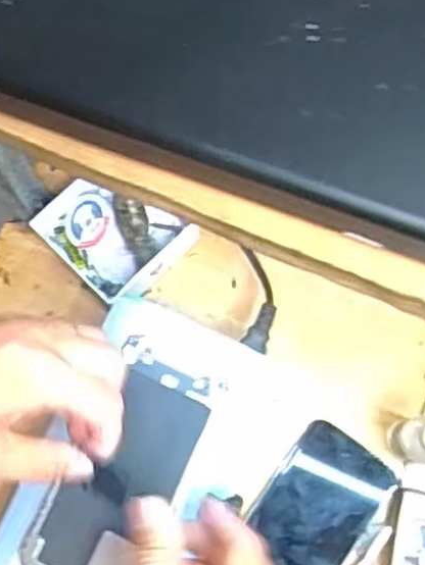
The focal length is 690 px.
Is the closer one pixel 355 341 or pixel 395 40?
pixel 395 40

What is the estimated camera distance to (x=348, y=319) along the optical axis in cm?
59.4

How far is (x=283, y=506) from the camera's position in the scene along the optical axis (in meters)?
0.547

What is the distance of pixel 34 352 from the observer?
1.184ft

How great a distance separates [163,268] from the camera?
0.594m

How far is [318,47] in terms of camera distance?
0.635 feet

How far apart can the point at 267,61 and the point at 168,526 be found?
10.62 inches

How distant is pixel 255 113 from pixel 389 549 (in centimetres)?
45.4

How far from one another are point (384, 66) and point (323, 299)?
0.411m

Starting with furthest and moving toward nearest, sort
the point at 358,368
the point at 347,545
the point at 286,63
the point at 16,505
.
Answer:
the point at 358,368 → the point at 347,545 → the point at 16,505 → the point at 286,63

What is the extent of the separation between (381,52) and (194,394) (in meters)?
0.299

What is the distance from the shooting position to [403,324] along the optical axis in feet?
1.938

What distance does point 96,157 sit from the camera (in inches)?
8.31

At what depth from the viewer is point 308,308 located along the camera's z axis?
0.592 meters

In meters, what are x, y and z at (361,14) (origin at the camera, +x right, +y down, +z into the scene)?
(0.043, -0.077, 0.196)

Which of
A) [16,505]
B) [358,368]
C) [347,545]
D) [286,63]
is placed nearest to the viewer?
[286,63]

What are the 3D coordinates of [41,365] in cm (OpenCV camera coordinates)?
(-8.8, 4.3, 35.9)

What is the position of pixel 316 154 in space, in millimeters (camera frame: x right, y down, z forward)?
(28, -35, 187)

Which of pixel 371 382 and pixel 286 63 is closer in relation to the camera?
pixel 286 63

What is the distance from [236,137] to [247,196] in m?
0.020

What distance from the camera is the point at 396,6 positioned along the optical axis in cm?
19.5

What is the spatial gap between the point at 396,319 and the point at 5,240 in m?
0.350

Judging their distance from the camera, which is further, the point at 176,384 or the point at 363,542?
the point at 363,542
